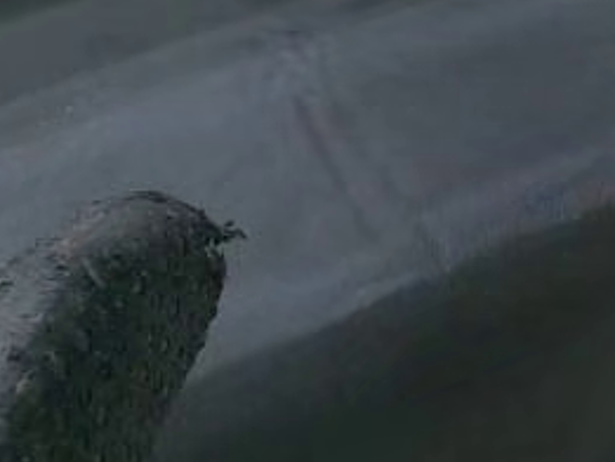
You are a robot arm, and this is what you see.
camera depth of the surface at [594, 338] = 22.1 cm
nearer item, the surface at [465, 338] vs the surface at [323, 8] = the surface at [465, 338]
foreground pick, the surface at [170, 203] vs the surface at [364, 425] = the surface at [170, 203]
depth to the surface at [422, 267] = 20.1 cm
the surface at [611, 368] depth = 22.9 cm
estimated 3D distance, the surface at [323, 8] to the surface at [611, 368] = 11.9 cm
